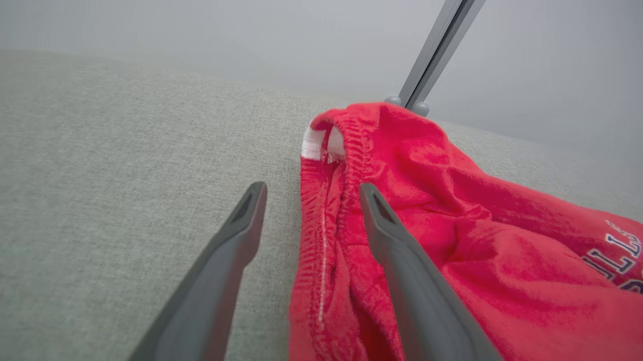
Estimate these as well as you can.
Input: The spot at (x=291, y=265) is how far from the camera, in centimetres? Roughly is fine. Just the number.
Output: 13
Input: Between the spot at (x=291, y=265) and the spot at (x=54, y=65), what's the distance, in centimetres? Roughly is fine. Just the number.
Output: 31
Input: I want to know how far the spot at (x=472, y=62) is from the camera. Measure in centimetres. Roughly is fine. Just the number.
Output: 49
Input: how far away is the spot at (x=447, y=124) from the spot at (x=472, y=62)
Measure in centimetres. Roughly is fine. Just the number.
Output: 31
Input: In this picture, how far from the camera is the spot at (x=191, y=204), in centimetres? Roughly is fine. Just the number.
Output: 14
Input: How far away from the viewer does the spot at (x=447, y=124) sit, in centimetres? Roughly is fine. Just the number.
Output: 30
Input: Measure the spot at (x=191, y=204) to the spot at (x=238, y=123), straight line. Measure in centimetres. Roughly is fine. Just the number.
Output: 9
